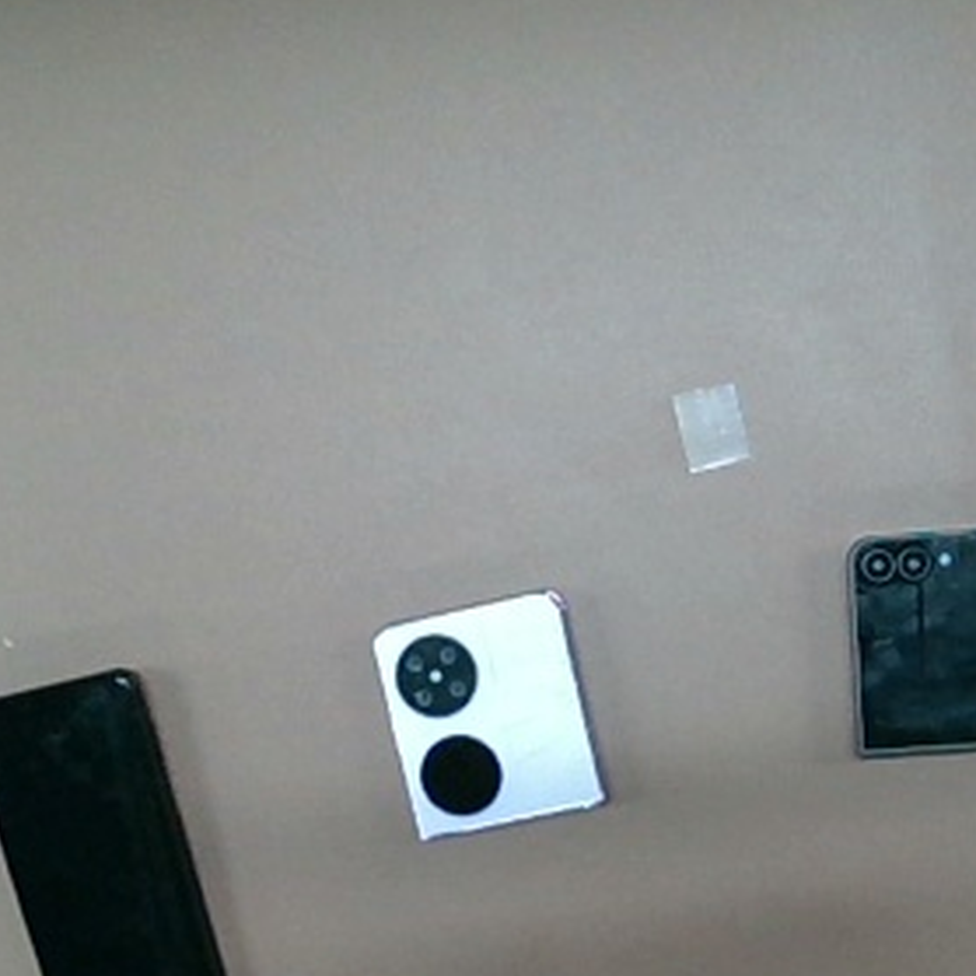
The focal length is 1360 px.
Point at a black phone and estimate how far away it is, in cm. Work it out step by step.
Location: (71, 764)
Opposite edges: (17, 894), (188, 844)
Apparent size = √((188 − 17)² + (894 − 844)²) = 178 px
Actual size ≈ 7.5 cm
Depth = focal length × actual size / apparent size = 1360 × 7.5 / 178 = 57.3 cm
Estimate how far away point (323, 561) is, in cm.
53.8
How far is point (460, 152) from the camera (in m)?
0.51
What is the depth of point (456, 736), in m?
0.53
